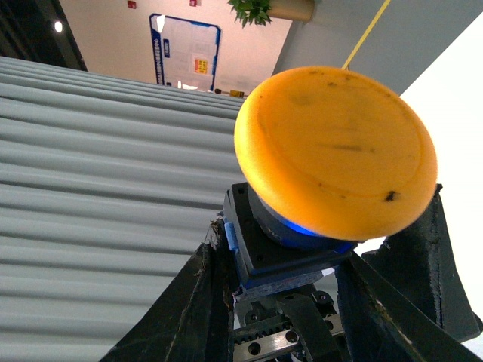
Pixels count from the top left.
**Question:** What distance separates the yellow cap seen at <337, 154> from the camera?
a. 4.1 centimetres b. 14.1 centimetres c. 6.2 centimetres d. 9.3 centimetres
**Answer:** c

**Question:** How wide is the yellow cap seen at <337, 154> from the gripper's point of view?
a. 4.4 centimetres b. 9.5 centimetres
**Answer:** a

